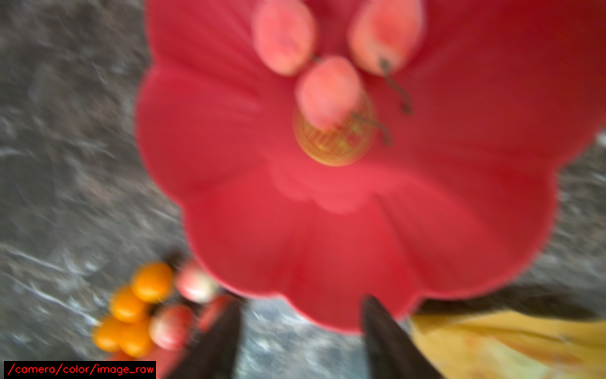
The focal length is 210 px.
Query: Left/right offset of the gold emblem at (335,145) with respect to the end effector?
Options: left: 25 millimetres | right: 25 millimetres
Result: right: 25 millimetres
